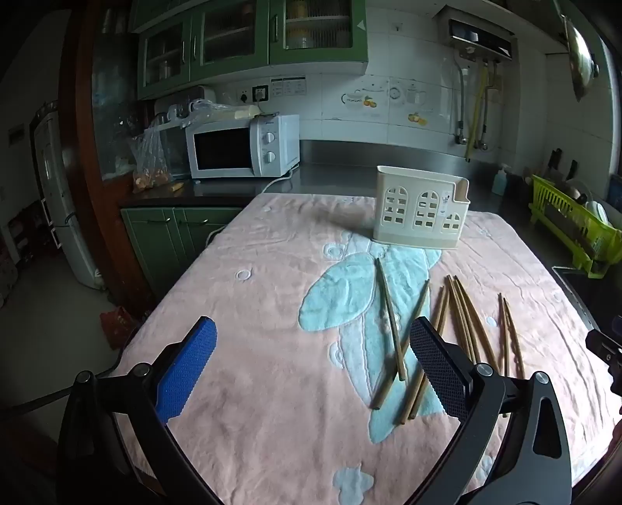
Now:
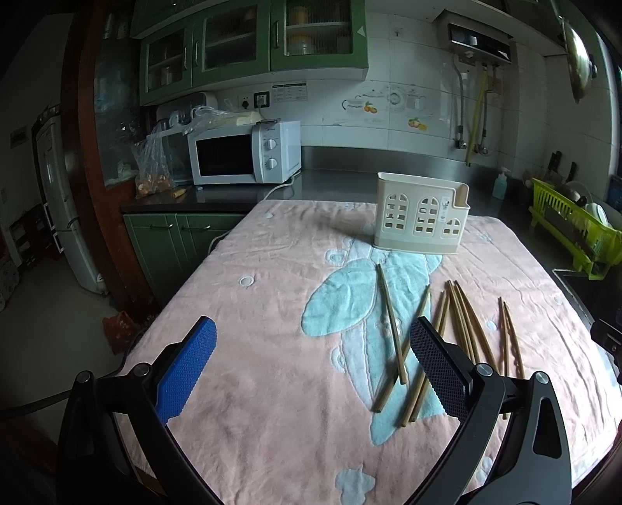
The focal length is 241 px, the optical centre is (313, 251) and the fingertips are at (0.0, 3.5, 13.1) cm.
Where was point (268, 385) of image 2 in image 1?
[265, 381]
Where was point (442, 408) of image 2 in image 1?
[442, 407]
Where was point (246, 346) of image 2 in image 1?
[243, 342]
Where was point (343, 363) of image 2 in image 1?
[341, 359]
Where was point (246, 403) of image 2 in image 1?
[242, 401]
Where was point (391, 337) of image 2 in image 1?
[390, 332]
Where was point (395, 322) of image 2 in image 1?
[394, 317]
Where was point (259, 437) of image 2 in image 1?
[255, 436]
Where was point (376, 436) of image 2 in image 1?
[375, 434]
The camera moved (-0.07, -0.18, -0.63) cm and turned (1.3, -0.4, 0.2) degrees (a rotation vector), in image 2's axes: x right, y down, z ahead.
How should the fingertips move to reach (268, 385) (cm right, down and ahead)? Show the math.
Match in image 1: (265, 381)
Lens distortion: too large to triangulate
Estimated depth ≈ 23.3 cm
Right of the camera ≈ -5.0 cm
Down from the camera ≈ 14.8 cm
From the fingertips = (right, down, depth) - fingertips = (-5.0, 14.8, 23.3) - (0.0, 3.5, 13.1) = (-5.0, 11.3, 10.2) cm
Between the fingers? no
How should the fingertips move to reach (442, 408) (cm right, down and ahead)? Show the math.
Match in image 1: (442, 407)
Lens distortion: too large to triangulate
Estimated depth ≈ 19.3 cm
Right of the camera ≈ 14.2 cm
Down from the camera ≈ 17.3 cm
From the fingertips = (right, down, depth) - fingertips = (14.2, 17.3, 19.3) - (0.0, 3.5, 13.1) = (14.2, 13.8, 6.2) cm
Between the fingers? no
